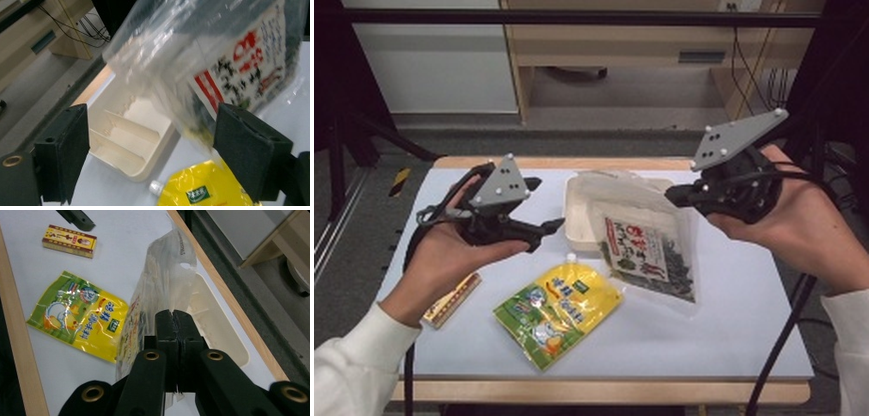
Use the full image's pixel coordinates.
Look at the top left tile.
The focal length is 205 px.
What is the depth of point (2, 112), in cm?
168.5
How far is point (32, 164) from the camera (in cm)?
6.5
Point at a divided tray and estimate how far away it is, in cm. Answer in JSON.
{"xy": [129, 138], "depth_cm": 41.6}
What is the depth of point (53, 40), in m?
1.491
